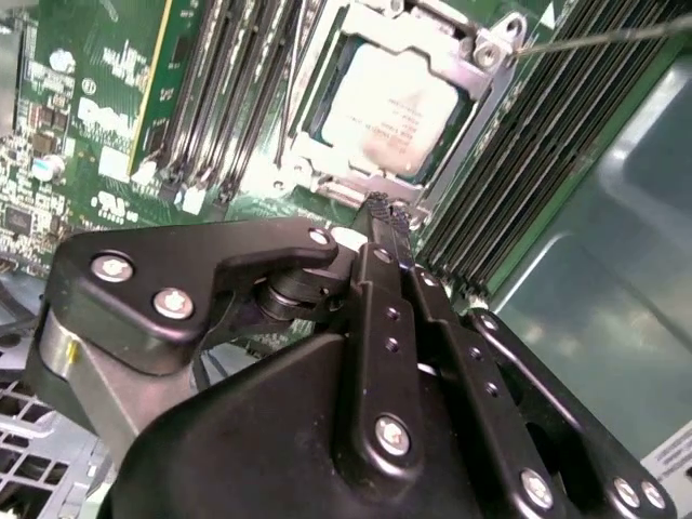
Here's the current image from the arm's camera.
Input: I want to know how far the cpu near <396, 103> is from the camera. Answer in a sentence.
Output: In this image, the depth of the cpu near <396, 103> is roughly 6.4 inches.
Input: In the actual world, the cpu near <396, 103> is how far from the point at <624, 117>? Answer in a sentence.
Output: The cpu near <396, 103> and the point at <624, 117> sit about 3.7 inches from each other.
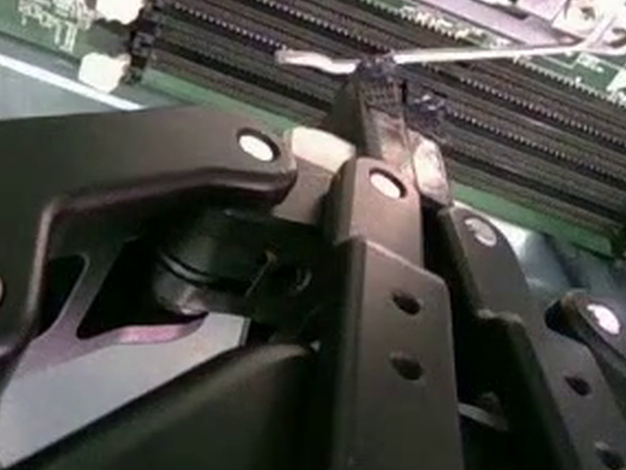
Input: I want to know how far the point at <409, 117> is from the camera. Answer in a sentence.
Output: In this image, the depth of the point at <409, 117> is roughly 5.9 inches.
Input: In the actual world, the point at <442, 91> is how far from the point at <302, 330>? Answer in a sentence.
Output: The point at <442, 91> and the point at <302, 330> sit about 4.8 inches from each other.
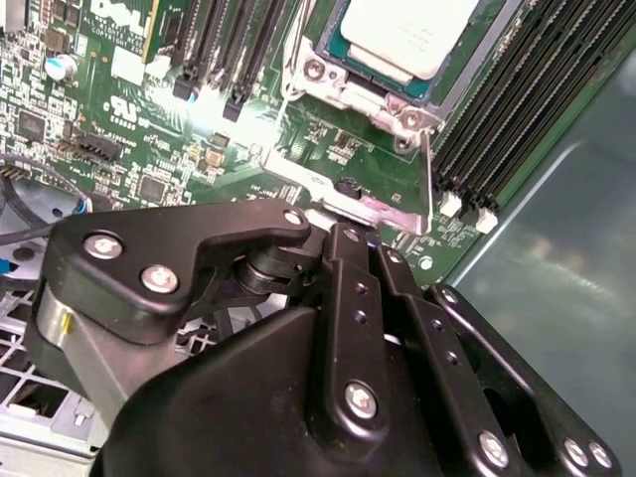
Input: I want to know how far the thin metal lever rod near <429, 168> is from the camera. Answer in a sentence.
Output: In this image, the depth of the thin metal lever rod near <429, 168> is roughly 7.0 inches.
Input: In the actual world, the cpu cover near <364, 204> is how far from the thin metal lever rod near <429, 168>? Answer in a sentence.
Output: The cpu cover near <364, 204> and the thin metal lever rod near <429, 168> sit about 1.8 inches from each other.
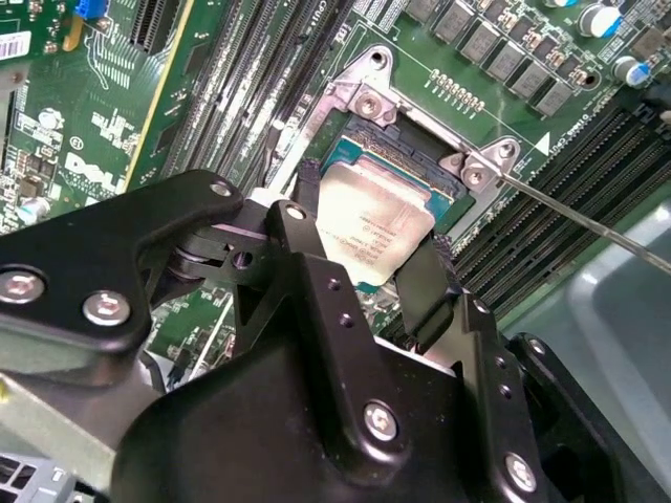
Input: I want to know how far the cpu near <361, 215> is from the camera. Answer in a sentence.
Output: In this image, the depth of the cpu near <361, 215> is roughly 5.7 inches.
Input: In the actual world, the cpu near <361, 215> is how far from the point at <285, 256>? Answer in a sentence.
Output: The cpu near <361, 215> and the point at <285, 256> sit about 2.2 inches from each other.
